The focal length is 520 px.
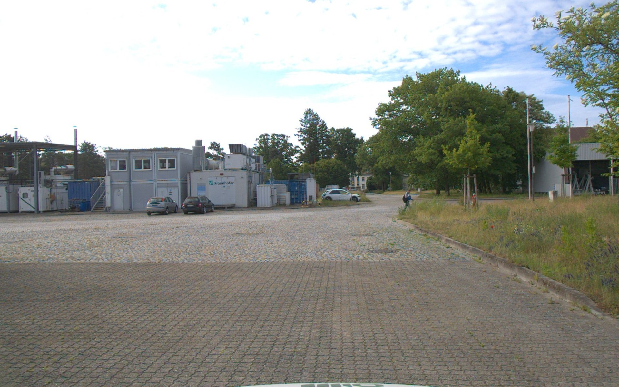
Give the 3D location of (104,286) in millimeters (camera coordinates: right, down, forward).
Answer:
(-3477, 1515, 8617)

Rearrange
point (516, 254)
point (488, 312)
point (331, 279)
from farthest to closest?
point (516, 254) → point (331, 279) → point (488, 312)

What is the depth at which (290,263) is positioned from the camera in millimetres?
10812

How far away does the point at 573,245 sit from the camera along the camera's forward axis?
8493 millimetres

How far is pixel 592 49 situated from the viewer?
8200 mm

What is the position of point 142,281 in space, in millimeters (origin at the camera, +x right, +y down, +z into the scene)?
(-2988, 1502, 9059)

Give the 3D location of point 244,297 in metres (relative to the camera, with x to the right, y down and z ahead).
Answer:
(-1.00, 1.48, 7.51)

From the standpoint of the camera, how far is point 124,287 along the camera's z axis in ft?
27.7

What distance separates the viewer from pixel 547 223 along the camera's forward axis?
11508 mm

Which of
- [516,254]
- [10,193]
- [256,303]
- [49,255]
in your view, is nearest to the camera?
[256,303]

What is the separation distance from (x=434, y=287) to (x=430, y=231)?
33.9ft

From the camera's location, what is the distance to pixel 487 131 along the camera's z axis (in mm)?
60786

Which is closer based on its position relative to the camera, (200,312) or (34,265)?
(200,312)

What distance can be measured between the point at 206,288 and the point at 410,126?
61.8 metres

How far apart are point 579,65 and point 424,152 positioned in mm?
56707

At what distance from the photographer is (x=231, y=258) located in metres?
12.0

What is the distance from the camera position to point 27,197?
178 feet

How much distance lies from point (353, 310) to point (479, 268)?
13.4 feet

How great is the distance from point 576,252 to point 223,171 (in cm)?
4480

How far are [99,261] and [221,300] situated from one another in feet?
18.2

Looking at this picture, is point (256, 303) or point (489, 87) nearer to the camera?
point (256, 303)

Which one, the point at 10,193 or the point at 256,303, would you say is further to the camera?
the point at 10,193

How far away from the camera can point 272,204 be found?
170ft
